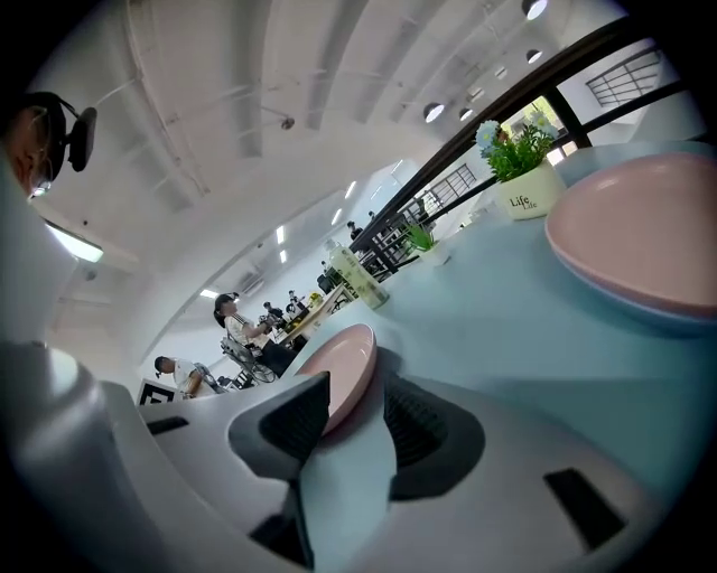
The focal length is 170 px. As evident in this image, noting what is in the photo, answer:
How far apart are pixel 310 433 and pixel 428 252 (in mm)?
368

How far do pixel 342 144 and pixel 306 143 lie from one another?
0.79m

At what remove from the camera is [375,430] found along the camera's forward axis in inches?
5.53

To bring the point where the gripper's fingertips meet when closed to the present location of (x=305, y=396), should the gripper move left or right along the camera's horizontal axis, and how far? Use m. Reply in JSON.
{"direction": "left", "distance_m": 0.019}

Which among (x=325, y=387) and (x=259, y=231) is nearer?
(x=325, y=387)

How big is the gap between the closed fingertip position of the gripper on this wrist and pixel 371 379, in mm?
133

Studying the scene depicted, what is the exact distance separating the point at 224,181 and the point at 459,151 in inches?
127.54

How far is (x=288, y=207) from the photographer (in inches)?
98.69

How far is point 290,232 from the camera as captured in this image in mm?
4731

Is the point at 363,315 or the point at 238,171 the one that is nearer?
the point at 363,315

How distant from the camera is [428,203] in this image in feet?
14.35

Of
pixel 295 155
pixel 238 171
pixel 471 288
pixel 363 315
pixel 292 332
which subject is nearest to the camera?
pixel 471 288

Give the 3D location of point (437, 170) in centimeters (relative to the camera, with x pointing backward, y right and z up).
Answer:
(-63.4, 36.6, 54.2)

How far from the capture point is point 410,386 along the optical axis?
0.07 meters

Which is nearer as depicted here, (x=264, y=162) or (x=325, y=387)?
(x=325, y=387)

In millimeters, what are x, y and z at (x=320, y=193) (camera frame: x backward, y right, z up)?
(-2766, -659, 1736)

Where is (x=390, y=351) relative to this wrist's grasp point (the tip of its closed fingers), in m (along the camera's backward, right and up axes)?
(-0.134, 0.056, -0.042)

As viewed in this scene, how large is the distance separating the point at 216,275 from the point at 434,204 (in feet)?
17.53

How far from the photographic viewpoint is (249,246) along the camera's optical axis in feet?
7.51

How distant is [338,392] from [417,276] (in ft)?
1.01

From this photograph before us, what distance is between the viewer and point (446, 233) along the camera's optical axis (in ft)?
11.73

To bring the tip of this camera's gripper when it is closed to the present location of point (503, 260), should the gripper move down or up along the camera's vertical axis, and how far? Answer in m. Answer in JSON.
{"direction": "up", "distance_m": 0.095}

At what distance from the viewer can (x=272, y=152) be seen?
2.39 m

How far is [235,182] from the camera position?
7.001 ft

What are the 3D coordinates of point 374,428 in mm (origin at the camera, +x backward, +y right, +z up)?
(-144, 18, -144)

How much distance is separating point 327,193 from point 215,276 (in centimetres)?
235.3

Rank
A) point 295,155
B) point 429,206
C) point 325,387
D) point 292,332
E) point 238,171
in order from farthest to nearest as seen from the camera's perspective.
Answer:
point 429,206, point 295,155, point 238,171, point 292,332, point 325,387
